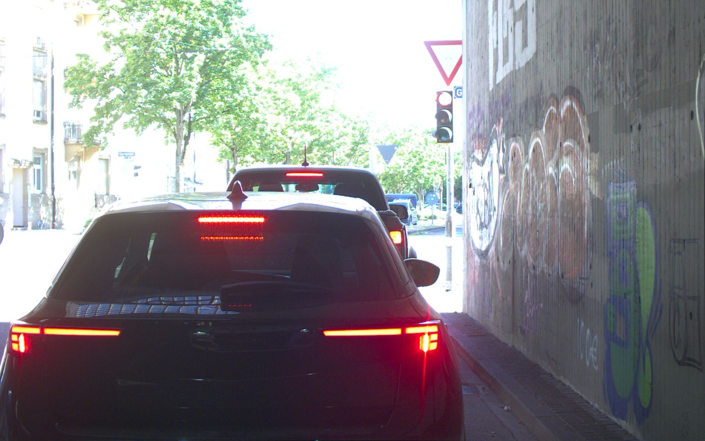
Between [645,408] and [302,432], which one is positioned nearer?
[302,432]

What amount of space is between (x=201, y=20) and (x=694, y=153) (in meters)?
51.0

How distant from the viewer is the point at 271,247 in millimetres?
4952

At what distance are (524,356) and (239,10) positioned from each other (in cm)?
4577

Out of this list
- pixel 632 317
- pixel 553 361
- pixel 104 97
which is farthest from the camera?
pixel 104 97

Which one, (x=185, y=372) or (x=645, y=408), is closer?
(x=185, y=372)

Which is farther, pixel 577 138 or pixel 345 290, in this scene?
pixel 577 138

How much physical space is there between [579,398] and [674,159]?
106 inches

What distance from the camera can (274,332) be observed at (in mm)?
4199

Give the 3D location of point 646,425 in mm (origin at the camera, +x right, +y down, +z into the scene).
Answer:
(1725, 1215, 7339)

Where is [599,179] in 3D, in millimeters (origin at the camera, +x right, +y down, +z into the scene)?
(1705, -246, 8614)

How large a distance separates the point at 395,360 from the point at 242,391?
1.79 ft

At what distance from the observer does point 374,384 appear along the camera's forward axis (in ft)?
14.8

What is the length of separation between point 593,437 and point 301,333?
3780mm

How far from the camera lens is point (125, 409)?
4296mm

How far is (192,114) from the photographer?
58.4 m

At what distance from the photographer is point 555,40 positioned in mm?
10247

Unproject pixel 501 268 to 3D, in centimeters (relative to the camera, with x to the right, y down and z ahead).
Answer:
(162, 56, 1350)

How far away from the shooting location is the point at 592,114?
29.2 ft

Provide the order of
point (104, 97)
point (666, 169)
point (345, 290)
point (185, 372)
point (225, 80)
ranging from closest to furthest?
point (185, 372), point (345, 290), point (666, 169), point (104, 97), point (225, 80)

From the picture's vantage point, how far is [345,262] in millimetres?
4708

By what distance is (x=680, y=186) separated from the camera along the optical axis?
6.68 m

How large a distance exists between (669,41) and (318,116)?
70.8 meters
